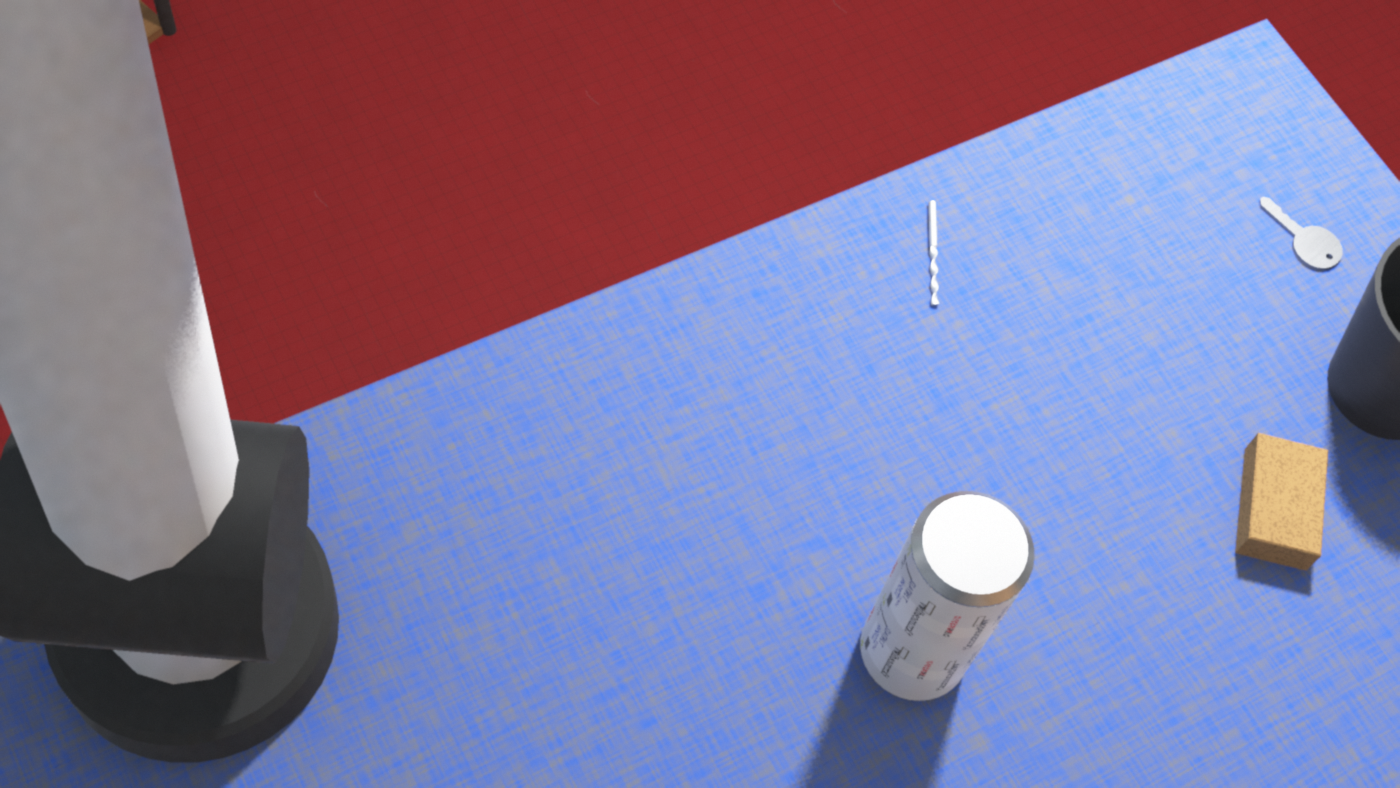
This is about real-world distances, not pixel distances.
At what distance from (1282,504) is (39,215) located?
632mm

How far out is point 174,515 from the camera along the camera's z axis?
2.199 ft

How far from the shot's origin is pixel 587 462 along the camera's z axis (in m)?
0.905

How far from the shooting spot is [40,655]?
0.833 m

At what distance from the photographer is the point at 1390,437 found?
95.2 centimetres

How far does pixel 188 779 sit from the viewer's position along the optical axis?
2.666 ft

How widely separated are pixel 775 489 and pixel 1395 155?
1.324 m

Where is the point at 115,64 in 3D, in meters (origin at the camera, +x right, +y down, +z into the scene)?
(-0.162, -0.091, 0.496)

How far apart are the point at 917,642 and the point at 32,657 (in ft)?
1.339

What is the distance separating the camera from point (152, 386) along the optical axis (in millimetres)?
604

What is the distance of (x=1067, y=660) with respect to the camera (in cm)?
88.0

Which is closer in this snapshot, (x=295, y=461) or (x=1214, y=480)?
(x=295, y=461)

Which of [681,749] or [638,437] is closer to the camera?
[681,749]

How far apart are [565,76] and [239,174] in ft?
1.171

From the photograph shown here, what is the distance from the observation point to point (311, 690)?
82.4 cm

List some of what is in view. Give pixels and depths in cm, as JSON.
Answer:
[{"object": "can", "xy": [946, 594], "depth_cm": 74.8}, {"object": "box", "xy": [1282, 502], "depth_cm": 90.8}]

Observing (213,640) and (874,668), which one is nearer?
(213,640)

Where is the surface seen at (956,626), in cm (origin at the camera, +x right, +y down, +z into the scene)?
(11.0, 10.0, 76.9)
